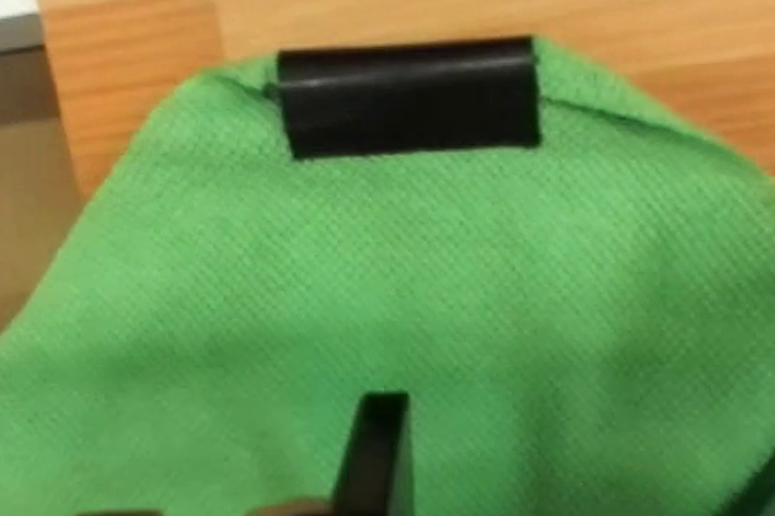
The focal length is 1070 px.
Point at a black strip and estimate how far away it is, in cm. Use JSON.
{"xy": [410, 98], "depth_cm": 21.1}
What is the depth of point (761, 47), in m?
0.209
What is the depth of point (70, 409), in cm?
22.8
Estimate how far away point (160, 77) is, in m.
0.221
